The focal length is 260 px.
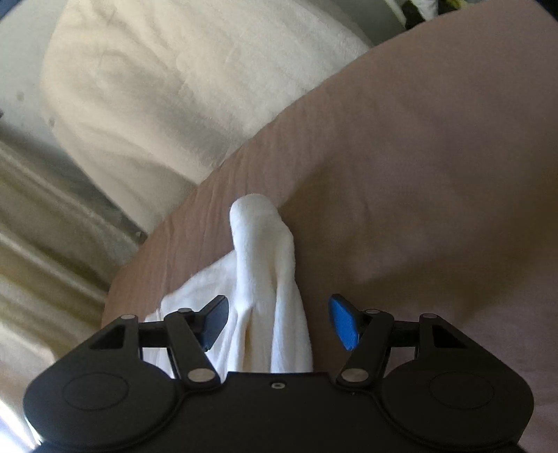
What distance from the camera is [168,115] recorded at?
44.8cm

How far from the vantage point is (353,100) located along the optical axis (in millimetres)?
195

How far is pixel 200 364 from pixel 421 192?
0.130m

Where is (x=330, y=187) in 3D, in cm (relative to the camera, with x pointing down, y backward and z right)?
(-3.8, -17.6, 3.9)

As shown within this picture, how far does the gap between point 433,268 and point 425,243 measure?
0.013 meters

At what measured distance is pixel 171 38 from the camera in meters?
0.334

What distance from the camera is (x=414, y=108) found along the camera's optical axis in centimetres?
14.3

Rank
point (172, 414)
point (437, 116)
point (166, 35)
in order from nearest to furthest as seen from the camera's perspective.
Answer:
1. point (172, 414)
2. point (437, 116)
3. point (166, 35)

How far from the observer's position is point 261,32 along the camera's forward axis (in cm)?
32.4

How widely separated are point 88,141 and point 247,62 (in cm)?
43.2

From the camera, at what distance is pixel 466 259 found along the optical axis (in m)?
0.098

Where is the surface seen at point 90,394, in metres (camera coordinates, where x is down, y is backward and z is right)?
(0.035, -0.042, -0.042)

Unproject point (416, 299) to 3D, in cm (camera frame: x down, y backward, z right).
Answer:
(2.6, -11.0, 6.7)

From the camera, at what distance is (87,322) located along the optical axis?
76.5 cm

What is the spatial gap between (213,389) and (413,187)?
13.4 centimetres

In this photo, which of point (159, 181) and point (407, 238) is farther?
point (159, 181)

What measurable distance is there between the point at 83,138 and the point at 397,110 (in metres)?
0.666

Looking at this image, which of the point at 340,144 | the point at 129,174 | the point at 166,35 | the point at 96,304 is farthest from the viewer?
the point at 96,304

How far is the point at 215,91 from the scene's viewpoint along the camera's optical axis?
1.358 ft

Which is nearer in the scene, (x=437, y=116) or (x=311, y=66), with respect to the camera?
(x=437, y=116)

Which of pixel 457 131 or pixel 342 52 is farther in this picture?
pixel 342 52

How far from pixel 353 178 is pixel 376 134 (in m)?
0.038

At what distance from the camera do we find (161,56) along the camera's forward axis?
1.181 ft
